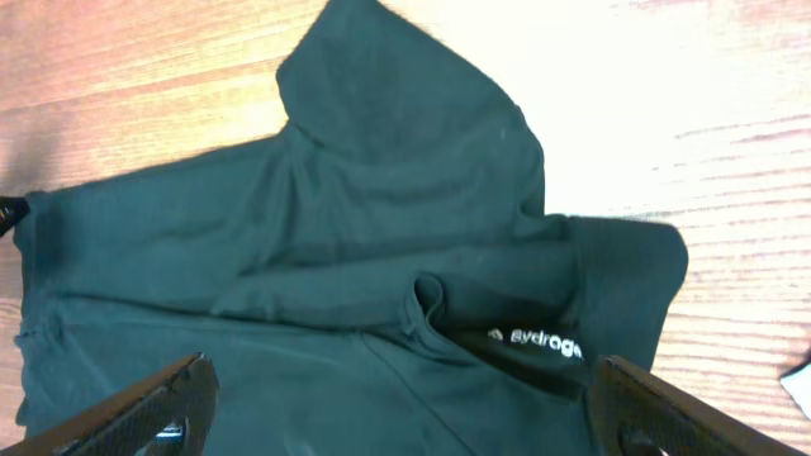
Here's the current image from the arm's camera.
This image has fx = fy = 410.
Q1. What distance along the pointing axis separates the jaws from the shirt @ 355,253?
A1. Roughly 8.8 inches

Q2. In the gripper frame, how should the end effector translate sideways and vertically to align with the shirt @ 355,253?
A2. Left by 1.5 inches, down by 3.5 inches

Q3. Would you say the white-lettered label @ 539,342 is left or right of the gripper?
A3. Right

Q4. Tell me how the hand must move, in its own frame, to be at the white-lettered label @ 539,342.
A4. Right by 3.4 inches, down by 4.1 inches, forward by 5.3 inches

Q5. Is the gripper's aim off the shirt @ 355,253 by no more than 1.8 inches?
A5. No

